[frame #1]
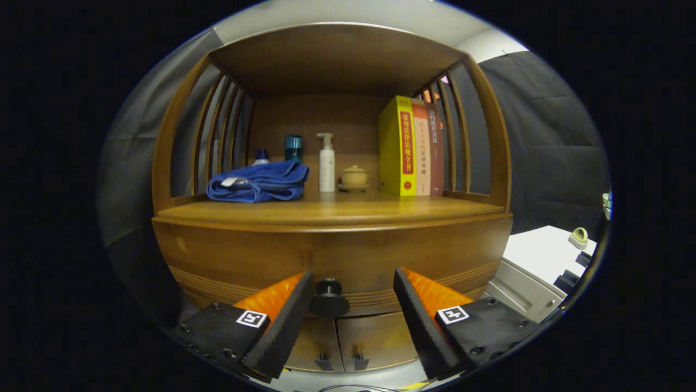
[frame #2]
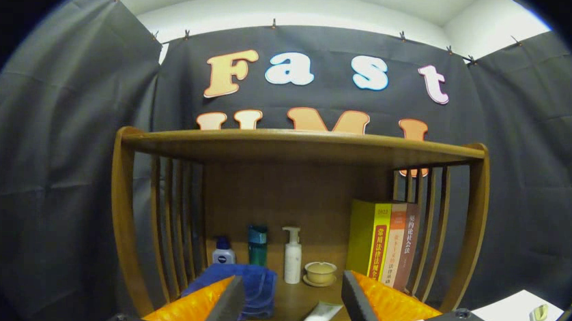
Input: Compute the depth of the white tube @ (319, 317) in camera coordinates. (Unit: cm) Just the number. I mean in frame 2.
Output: 33.3
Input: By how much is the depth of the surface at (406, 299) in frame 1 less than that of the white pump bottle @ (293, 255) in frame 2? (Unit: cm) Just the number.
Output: 46.4
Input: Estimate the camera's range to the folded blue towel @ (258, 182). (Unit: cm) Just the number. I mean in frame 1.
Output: 27.3
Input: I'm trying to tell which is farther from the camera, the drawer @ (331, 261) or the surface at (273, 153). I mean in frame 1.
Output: surface at (273, 153)
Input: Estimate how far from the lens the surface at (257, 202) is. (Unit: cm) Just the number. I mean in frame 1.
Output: 26.6
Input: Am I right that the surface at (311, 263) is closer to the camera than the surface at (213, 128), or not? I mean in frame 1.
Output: Yes
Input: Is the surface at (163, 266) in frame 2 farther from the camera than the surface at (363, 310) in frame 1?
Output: Yes
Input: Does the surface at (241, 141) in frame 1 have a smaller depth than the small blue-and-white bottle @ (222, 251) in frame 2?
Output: Yes
